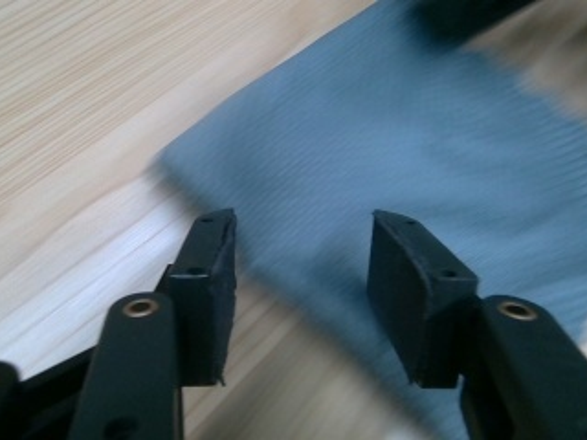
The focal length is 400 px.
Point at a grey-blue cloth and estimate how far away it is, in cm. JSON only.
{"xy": [391, 125], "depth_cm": 13.5}
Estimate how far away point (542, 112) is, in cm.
14.3
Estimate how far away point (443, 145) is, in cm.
13.3
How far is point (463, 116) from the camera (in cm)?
13.9
